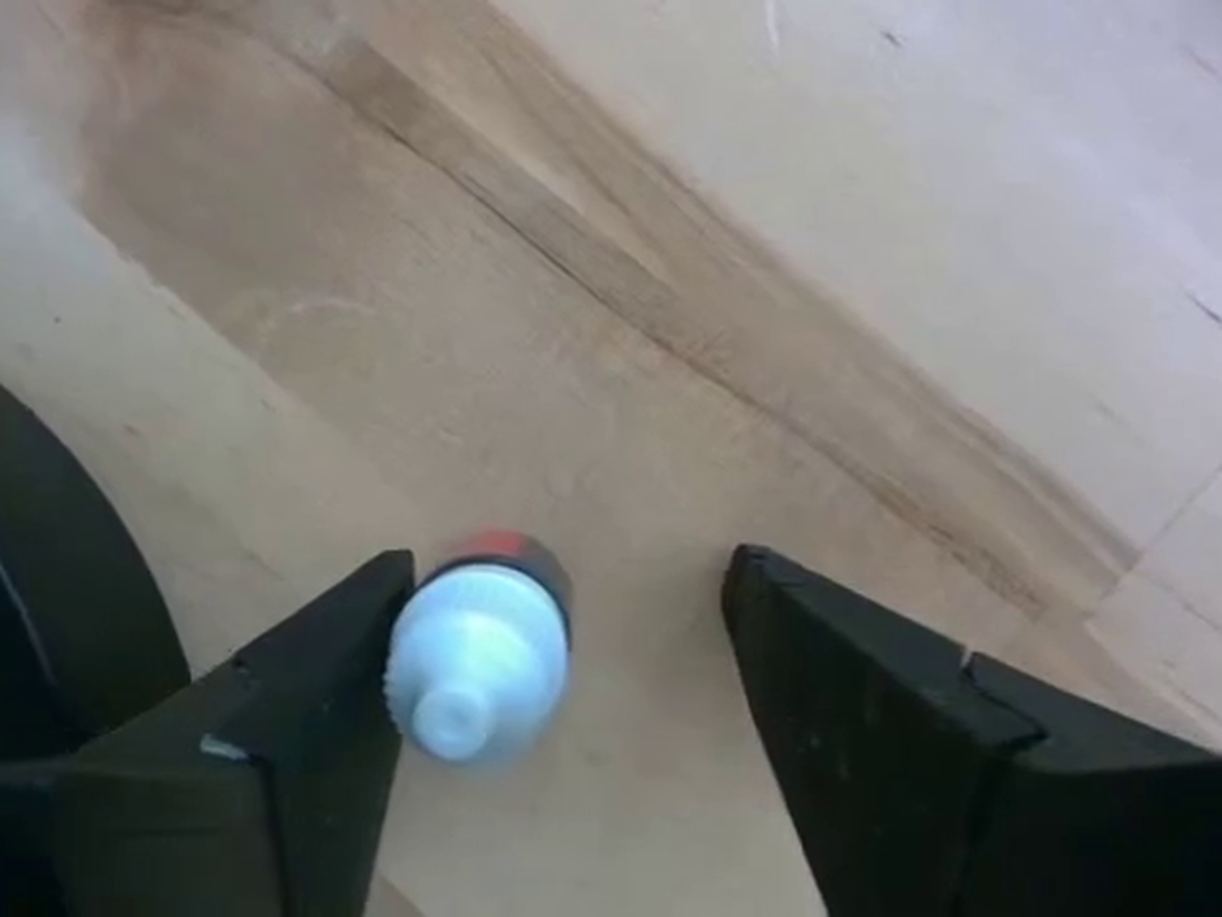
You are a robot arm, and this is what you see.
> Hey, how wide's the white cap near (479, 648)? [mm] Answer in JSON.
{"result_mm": 16}
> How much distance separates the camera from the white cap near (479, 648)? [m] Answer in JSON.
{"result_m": 0.073}
